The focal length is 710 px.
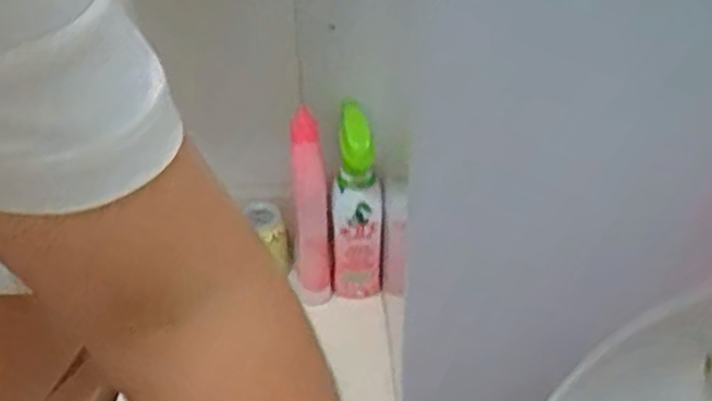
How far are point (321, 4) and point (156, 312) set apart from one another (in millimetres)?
623

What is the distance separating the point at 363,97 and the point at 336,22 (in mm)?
87

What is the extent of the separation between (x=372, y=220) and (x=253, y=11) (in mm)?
267

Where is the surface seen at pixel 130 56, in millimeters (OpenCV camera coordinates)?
(-71, -45, 224)

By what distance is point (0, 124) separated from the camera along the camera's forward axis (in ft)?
0.655

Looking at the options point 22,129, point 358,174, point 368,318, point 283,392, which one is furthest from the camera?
point 368,318

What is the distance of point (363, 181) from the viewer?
2.657ft

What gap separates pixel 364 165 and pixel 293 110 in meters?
0.103

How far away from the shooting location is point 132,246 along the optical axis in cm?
23.9

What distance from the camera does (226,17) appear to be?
0.768 m

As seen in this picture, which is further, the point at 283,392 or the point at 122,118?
the point at 283,392

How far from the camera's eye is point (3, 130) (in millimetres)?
201

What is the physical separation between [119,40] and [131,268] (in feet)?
0.247

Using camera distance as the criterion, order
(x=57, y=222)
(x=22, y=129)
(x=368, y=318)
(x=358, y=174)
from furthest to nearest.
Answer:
(x=368, y=318) > (x=358, y=174) > (x=57, y=222) > (x=22, y=129)

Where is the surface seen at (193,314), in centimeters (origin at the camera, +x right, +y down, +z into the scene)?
(-5.6, 3.9, 24.5)

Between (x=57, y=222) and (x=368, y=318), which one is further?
(x=368, y=318)

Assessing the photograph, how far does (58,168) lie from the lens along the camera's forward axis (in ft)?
0.692

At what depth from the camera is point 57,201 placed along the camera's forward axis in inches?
8.45

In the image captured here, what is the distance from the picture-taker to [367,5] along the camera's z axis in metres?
0.688

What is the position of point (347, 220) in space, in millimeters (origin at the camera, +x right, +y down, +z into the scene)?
(-10, 24, 831)

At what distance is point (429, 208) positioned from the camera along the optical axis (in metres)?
0.831

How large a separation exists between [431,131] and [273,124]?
190 mm

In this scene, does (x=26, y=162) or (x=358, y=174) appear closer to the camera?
(x=26, y=162)
